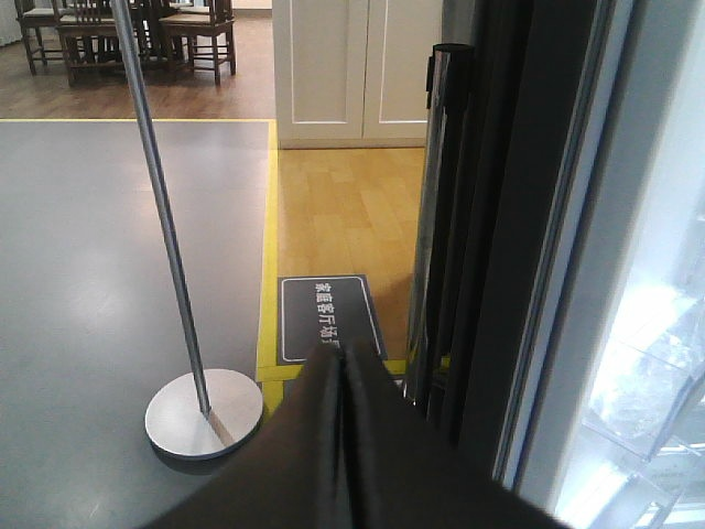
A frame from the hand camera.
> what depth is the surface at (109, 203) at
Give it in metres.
Around 2.46m.
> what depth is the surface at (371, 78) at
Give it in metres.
Around 3.02m.
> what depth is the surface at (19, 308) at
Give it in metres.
Around 1.76m.
